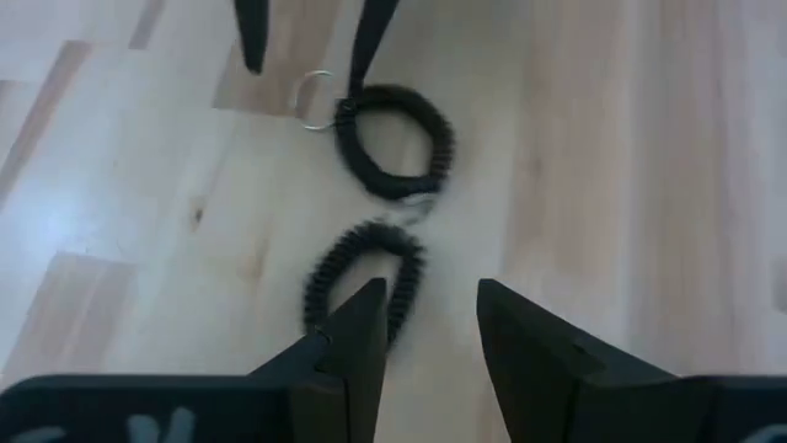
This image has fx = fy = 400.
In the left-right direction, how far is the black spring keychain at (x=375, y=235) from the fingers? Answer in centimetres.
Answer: 1.8 cm left.
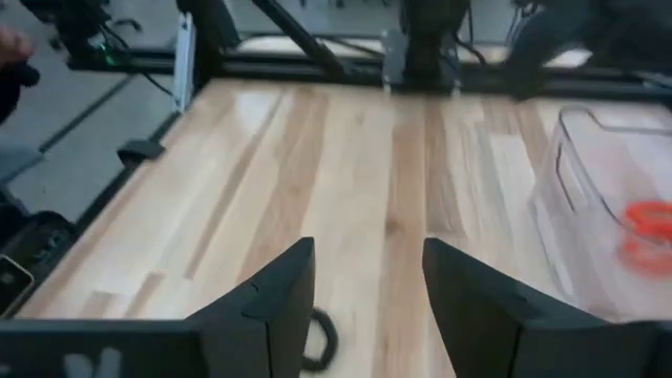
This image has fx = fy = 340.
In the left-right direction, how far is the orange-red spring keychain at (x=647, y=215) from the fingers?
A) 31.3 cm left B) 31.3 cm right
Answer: B
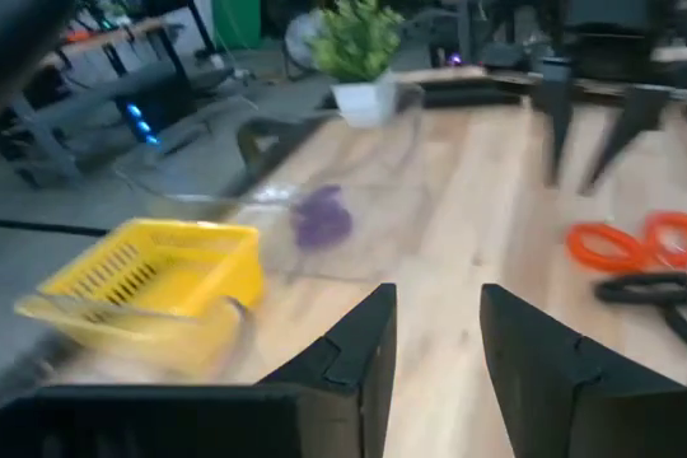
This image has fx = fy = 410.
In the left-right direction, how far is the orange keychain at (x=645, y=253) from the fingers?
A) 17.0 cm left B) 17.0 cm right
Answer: B
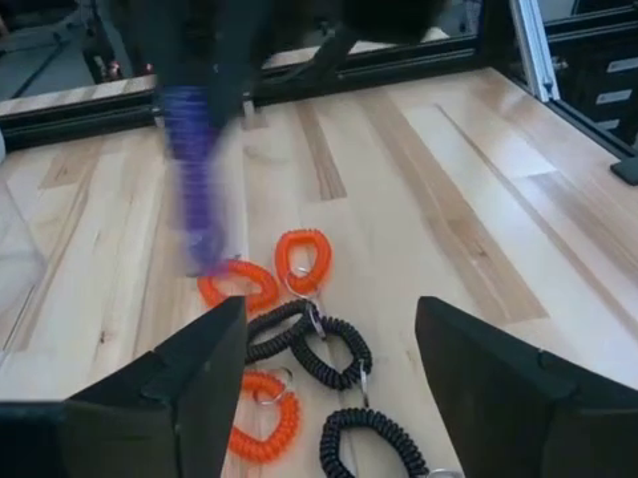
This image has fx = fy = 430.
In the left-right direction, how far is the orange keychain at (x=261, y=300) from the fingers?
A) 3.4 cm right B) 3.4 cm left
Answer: B
